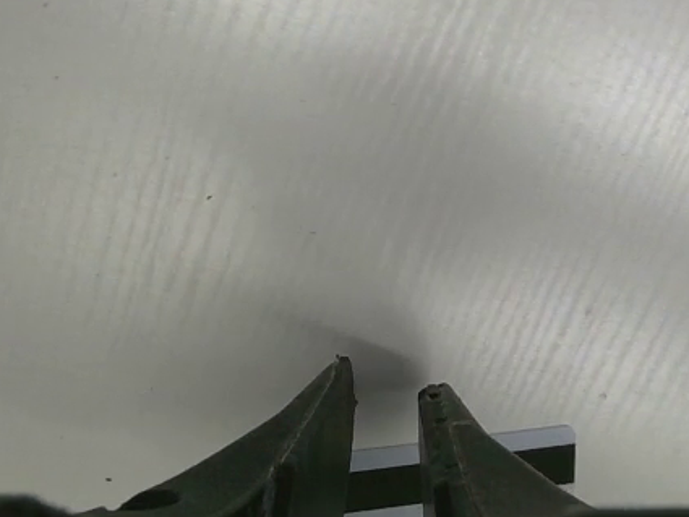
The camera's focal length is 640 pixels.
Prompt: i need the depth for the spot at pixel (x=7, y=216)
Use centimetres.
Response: 14.3cm.

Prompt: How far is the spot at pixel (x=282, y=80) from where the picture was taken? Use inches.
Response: About 5.4in.

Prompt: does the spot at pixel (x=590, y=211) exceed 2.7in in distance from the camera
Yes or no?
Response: yes

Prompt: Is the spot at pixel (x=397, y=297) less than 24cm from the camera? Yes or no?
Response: yes

